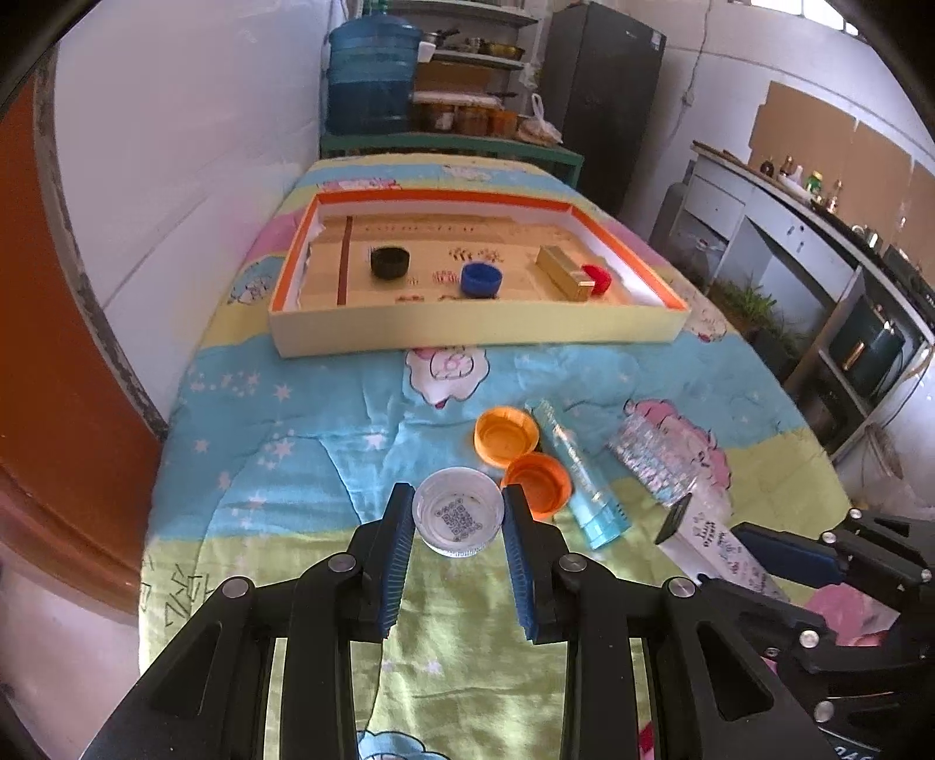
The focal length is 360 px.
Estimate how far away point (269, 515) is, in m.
0.14
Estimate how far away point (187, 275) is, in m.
0.18
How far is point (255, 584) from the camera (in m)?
0.11
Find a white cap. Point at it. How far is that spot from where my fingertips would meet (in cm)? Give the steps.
Where the fingertips would meet: pixel (459, 494), depth ≈ 13.1 cm
White cap: pixel (456, 505), depth ≈ 12.1 cm
Forward = object depth - fingertip depth = 12.1 - 13.1 = -1.0 cm
Right of the fingertips ≈ -0.1 cm
Down from the fingertips ≈ 0.1 cm
Total distance = √(forward² + right² + down²) = √((-1.0)² + (-0.1)² + 0.1²) = 1.0 cm
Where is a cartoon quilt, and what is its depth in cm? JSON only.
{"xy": [280, 455], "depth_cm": 15.6}
